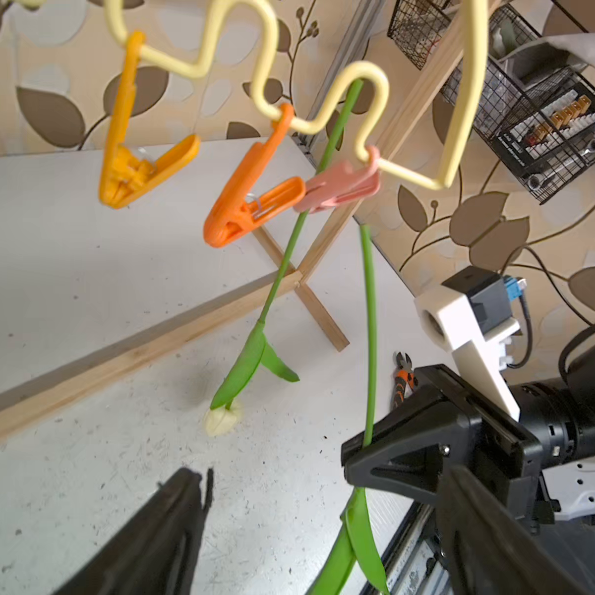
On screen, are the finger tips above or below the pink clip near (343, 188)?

The finger tips appear below the pink clip near (343, 188) in the image.

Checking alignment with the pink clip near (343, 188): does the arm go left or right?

Looks like right.

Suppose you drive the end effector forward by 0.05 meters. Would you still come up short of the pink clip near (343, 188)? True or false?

True

